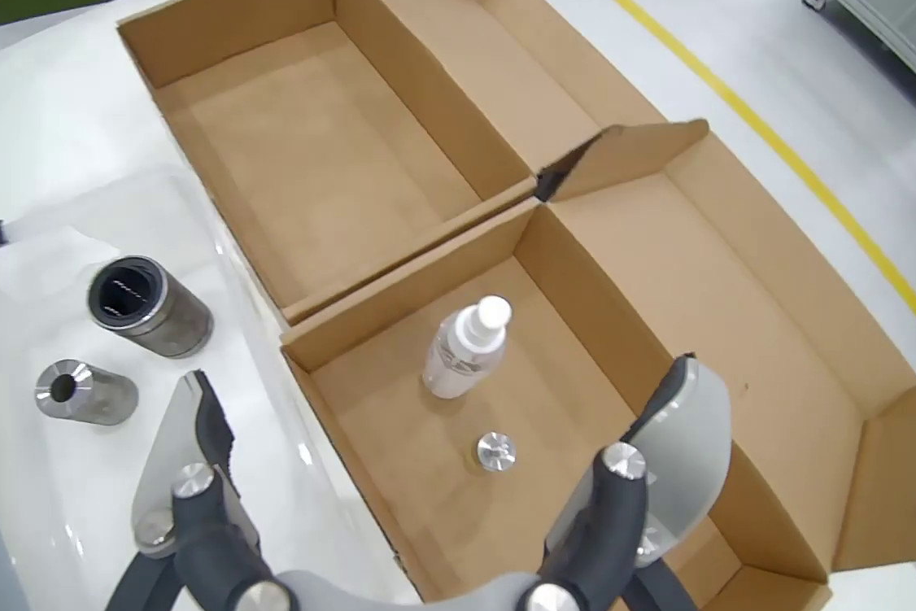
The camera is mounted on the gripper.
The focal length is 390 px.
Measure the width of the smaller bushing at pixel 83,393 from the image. 3.7 centimeters
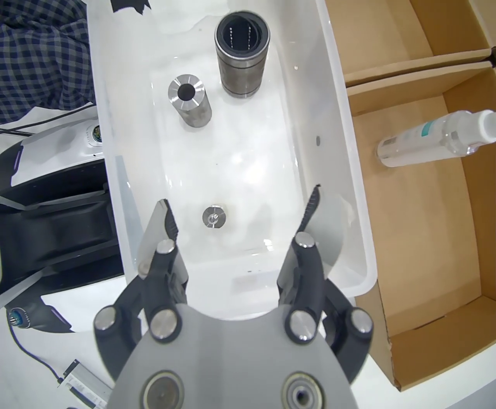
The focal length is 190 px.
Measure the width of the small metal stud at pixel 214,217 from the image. 2.5 centimeters
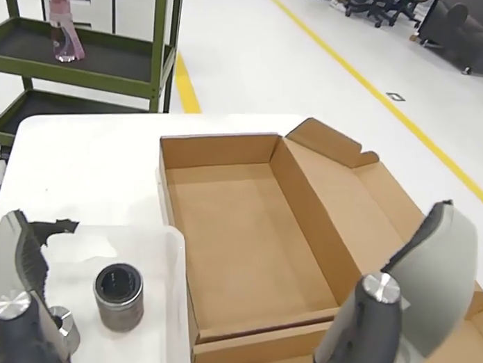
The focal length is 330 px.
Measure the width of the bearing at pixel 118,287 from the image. 4.7 centimeters
